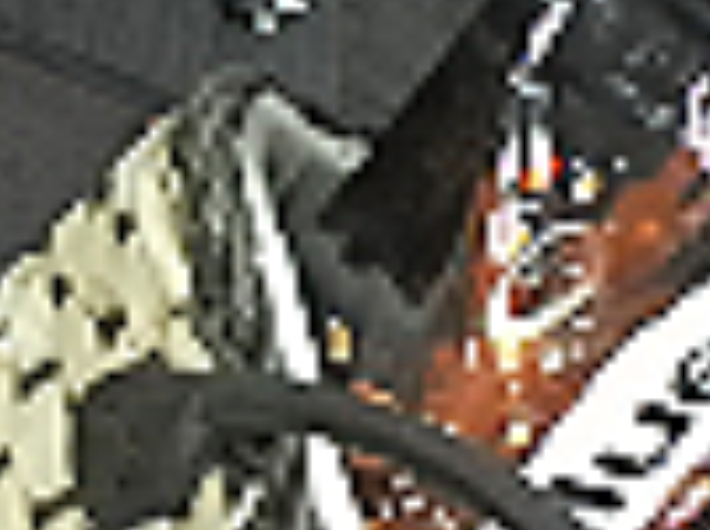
The camera depth at pixel (x=323, y=47) is 1.5 m.
Pixel (x=26, y=79) and pixel (x=323, y=90) are 0.5 m apart.
Seen from the camera, pixel (x=26, y=79) lies at a depth of 1.2 m.
Pixel (x=58, y=100) sits 1.2 m from the camera.
From where the picture was taken, pixel (x=68, y=5) is about 1.2 m away.
The camera depth at pixel (x=143, y=79) is 1.3 m.
